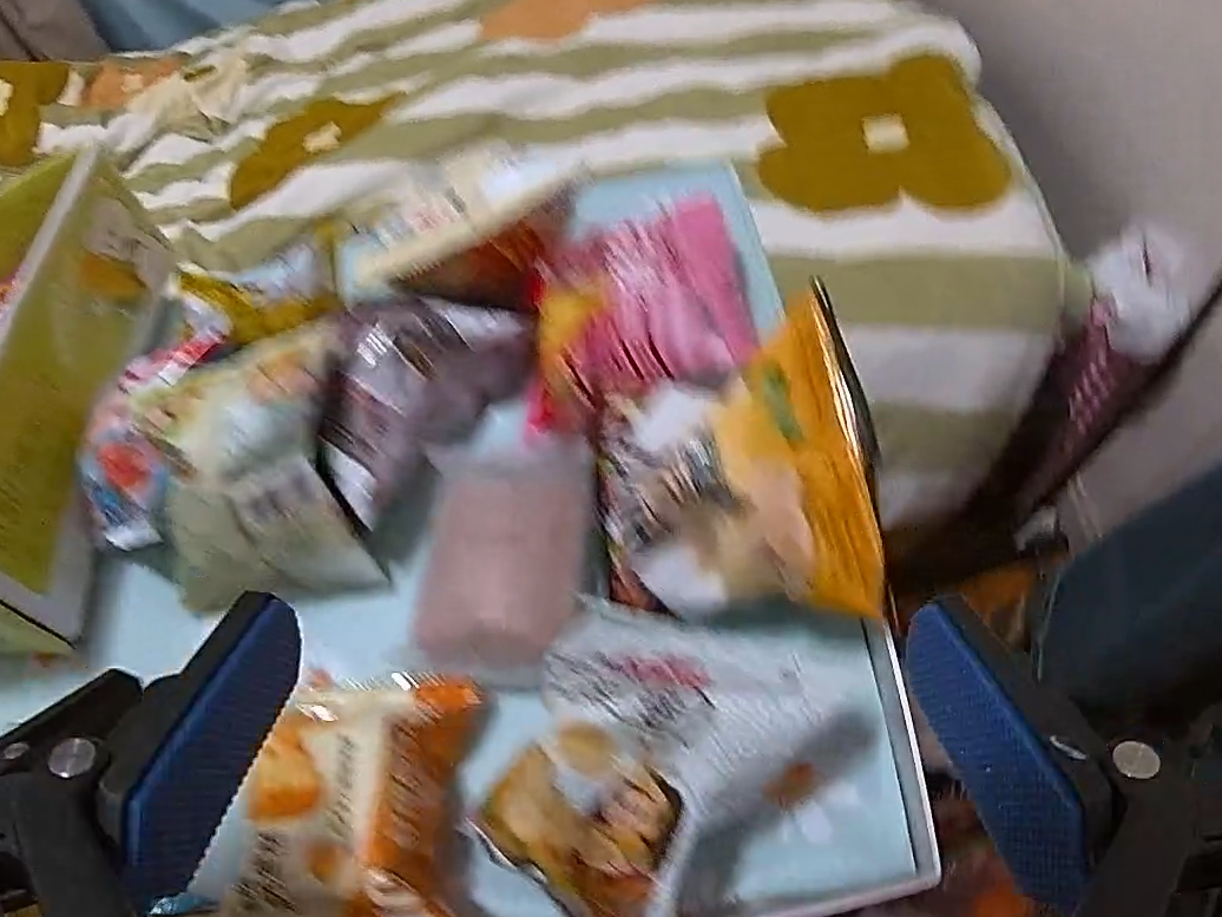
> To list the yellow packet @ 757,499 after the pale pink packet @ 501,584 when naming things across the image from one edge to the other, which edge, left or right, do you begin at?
left
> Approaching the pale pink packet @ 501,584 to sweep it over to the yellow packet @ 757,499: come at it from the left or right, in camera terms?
left
